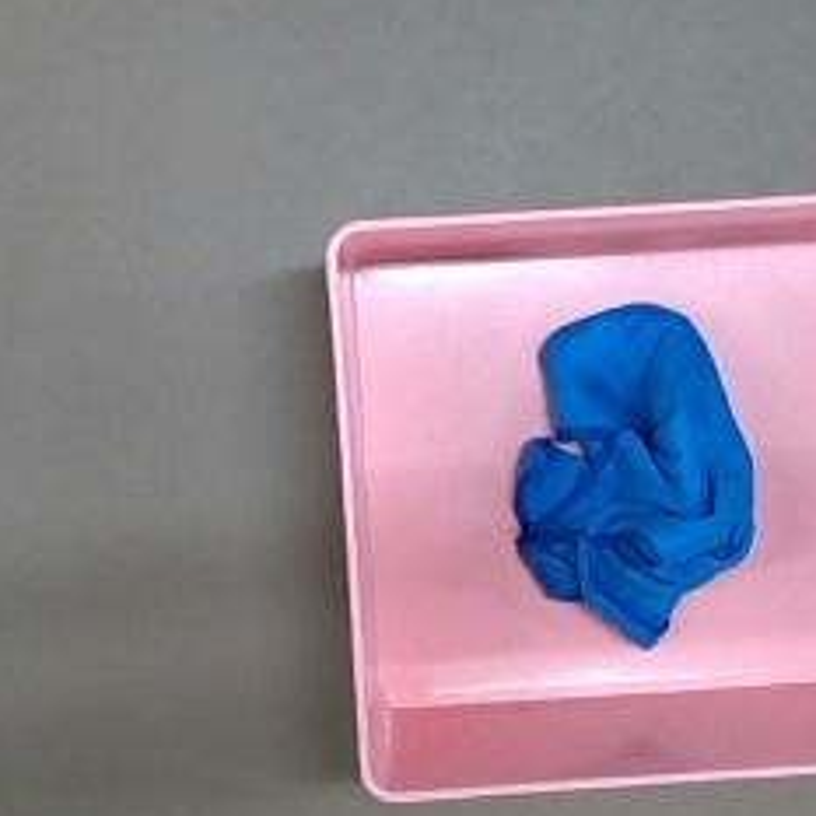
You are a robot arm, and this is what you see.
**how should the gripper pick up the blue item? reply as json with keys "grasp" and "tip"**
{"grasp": "pinch a raised fold near the middle", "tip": "close firmly on the fabric and lift straight up so it clears the sides"}

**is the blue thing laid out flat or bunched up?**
it's bunched up in a loose heap.

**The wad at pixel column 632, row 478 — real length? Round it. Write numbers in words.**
Sixteen centimetres.

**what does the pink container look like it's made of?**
it looks like it's made of smooth, slightly shiny plastic.

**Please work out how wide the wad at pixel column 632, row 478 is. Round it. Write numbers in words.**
Eleven centimetres.

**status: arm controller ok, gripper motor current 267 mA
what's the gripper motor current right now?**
the gripper motor current is 267 mA.

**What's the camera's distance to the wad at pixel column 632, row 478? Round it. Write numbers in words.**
Sixty-one centimetres.

